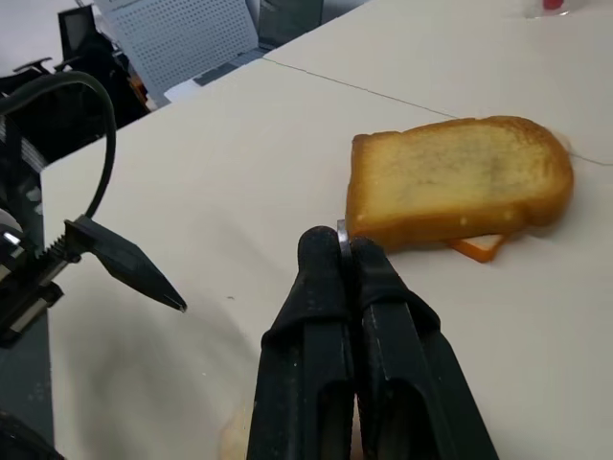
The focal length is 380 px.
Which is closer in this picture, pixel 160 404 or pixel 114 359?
pixel 160 404

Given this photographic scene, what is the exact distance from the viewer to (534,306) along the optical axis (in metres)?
0.20

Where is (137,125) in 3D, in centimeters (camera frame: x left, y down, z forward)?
(25.2, -16.0, 57.4)

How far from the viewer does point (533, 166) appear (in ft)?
0.77

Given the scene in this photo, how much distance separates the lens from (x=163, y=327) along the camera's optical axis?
262mm

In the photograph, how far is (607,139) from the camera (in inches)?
10.88

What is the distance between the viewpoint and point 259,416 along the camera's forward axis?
0.06 m

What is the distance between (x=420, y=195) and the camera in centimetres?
24.3

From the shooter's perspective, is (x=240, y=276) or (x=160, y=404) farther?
(x=240, y=276)

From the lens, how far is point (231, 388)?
0.21m

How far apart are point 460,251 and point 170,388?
197mm

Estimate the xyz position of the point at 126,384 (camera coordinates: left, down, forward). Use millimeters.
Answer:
(110, 98, 235)

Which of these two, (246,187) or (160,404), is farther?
(246,187)

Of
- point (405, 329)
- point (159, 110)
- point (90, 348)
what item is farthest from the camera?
point (159, 110)

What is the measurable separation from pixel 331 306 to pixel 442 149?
0.776 feet

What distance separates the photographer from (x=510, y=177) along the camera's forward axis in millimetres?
233

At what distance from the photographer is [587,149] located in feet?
0.90

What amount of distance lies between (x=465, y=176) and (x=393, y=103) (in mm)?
186

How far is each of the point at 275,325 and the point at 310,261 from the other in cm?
1.9

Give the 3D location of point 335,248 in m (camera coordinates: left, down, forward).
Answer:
(-0.008, 0.004, 0.088)

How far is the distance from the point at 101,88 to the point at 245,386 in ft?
0.59

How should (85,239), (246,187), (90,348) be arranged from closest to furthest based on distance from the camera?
(85,239), (90,348), (246,187)

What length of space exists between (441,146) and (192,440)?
246 millimetres
